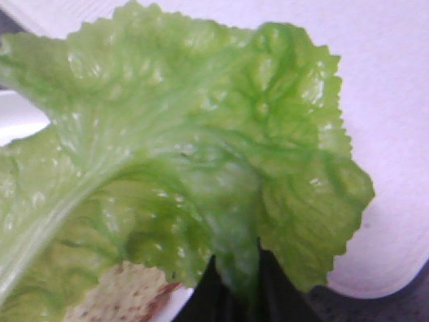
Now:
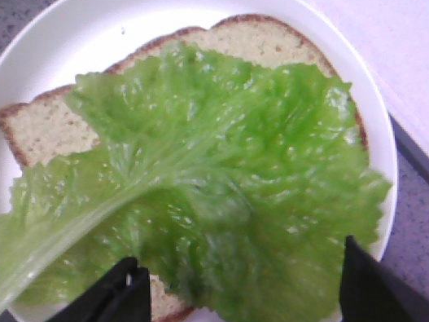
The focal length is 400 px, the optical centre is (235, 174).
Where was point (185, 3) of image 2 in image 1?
[3, 119]
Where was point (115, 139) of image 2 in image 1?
moved
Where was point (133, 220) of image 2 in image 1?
moved
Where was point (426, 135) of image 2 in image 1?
hidden
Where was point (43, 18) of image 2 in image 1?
out of view
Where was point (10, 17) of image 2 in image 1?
out of view
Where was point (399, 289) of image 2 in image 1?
on the gripper
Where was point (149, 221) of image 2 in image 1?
moved
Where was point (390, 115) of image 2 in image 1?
hidden
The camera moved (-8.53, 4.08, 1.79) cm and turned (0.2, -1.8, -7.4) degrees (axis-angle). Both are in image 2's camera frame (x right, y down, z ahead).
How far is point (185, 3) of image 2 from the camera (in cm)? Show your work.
In image 1: (3, 119)
Lens distortion: small
Without the rotation = (3, 119) rotated by (-0.2, 1.8, 7.4) degrees = (28, 93)
Disparity in x = 28 − 185 = -157 px
Pixels from centre = 28 − 235 = -207 px
Depth = (focal length × move right − pixels from centre × move ahead) / disparity = (400 × (-8.53) − (-207) × 1.79) / (-157) = (-3412 − (-370.53)) / (-157) = -3041.47 / (-157) = 19.4 cm
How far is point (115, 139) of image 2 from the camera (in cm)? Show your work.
In image 1: it moved, so can't triangulate
Estimated depth ≈ 15.5 cm
